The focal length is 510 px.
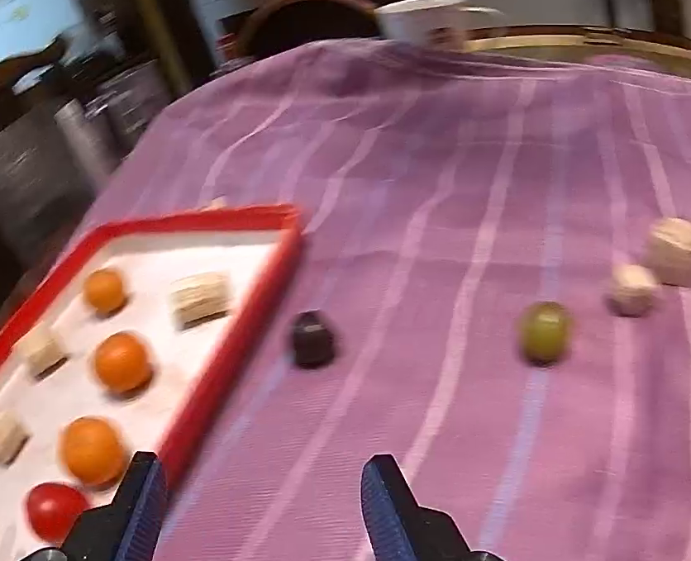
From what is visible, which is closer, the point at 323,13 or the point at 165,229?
the point at 165,229

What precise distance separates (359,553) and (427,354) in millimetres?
106

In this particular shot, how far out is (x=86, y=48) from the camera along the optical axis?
4.456ft

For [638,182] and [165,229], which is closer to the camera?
[638,182]

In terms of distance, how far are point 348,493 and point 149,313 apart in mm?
203

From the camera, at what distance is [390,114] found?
1.682 ft

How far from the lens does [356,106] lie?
53.3 centimetres

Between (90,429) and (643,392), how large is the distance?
0.848ft

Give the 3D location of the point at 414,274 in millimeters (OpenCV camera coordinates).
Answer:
(41, -4, 298)

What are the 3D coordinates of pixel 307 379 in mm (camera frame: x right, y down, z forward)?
(-19, 50, 253)

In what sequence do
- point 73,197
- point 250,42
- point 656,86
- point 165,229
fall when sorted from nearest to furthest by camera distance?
point 165,229 < point 656,86 < point 73,197 < point 250,42

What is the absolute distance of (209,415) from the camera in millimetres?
232

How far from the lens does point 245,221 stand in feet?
1.175

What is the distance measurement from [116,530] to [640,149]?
42.0 centimetres

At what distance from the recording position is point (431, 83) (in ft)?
1.781

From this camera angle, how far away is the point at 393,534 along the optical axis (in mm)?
90

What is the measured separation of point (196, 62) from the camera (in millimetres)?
1731

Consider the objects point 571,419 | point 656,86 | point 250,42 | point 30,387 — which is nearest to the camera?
point 571,419

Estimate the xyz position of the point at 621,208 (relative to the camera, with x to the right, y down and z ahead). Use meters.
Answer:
(0.185, -0.051, 0.300)

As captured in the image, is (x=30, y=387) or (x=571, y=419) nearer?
(x=571, y=419)

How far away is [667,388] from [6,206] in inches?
33.60

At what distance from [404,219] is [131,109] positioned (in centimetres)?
47.3

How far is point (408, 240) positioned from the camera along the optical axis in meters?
0.321
